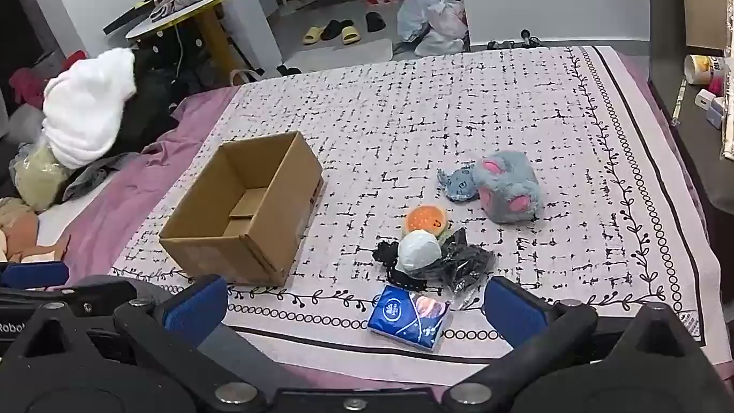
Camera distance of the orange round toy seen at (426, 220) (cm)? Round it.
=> 47
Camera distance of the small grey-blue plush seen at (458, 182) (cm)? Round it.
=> 53
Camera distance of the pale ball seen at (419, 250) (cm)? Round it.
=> 41
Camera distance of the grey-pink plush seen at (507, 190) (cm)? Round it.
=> 43
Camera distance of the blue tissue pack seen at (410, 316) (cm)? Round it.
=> 39
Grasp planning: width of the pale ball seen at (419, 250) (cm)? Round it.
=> 5
